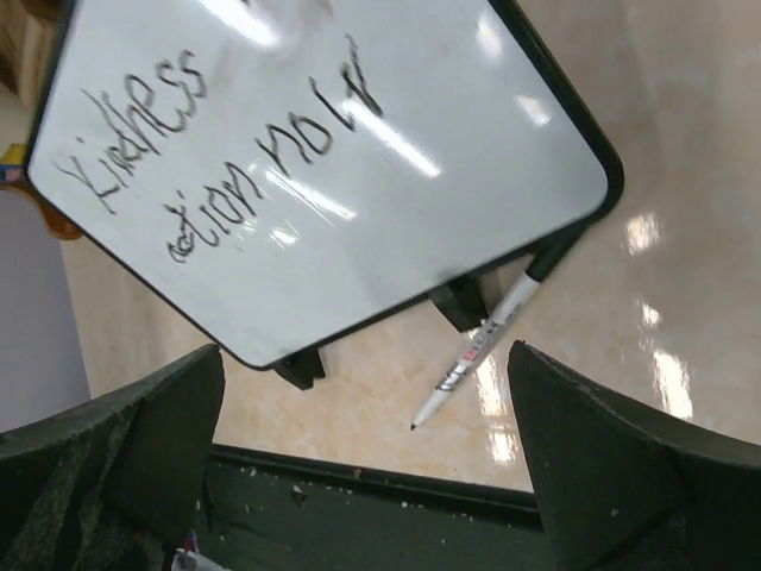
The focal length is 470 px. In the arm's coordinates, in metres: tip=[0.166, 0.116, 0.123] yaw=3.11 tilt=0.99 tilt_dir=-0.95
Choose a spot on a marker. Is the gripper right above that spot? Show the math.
Marker: at (542, 264)
Going straight down, the gripper lands at: (528, 305)
Gap right in the image ~ 0.011 m
Gap up in the image ~ 0.022 m
Image right, in the arm's axes = (cos(yaw), sin(yaw)) = (cos(3.11), sin(3.11)) = (-1.000, 0.032)
Image up, in the arm's axes = (-sin(yaw), cos(yaw)) = (-0.032, -1.000)
Move = gap right * image right + gap up * image up = 0.011 * (-1.000, 0.032) + 0.022 * (-0.032, -1.000) = (-0.012, -0.022) m
New position = tip + move = (0.166, 0.116) + (-0.012, -0.022) = (0.154, 0.094) m
Length of the move = sqrt((-0.012)**2 + (-0.022)**2) = 0.025 m
Lined up (within 0.02 m)? 0.025 >= 0.02, so no
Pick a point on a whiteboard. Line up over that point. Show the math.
Whiteboard: at (297, 165)
Going straight down, the gripper lands at: (528, 305)
Gap right in the image ~ -0.080 m
Gap up in the image ~ 0.067 m
Image right, in the arm's axes = (cos(yaw), sin(yaw)) = (cos(3.11), sin(3.11)) = (-1.000, 0.032)
Image up, in the arm's axes = (-sin(yaw), cos(yaw)) = (-0.032, -1.000)
Move = gap right * image right + gap up * image up = -0.080 * (-1.000, 0.032) + 0.067 * (-0.032, -1.000) = (0.078, -0.070) m
New position = tip + move = (0.166, 0.116) + (0.078, -0.070) = (0.244, 0.046) m
Length of the move = sqrt(0.078**2 + (-0.070)**2) = 0.105 m
Lined up already (within 0.02 m)? 0.105 >= 0.02, so no
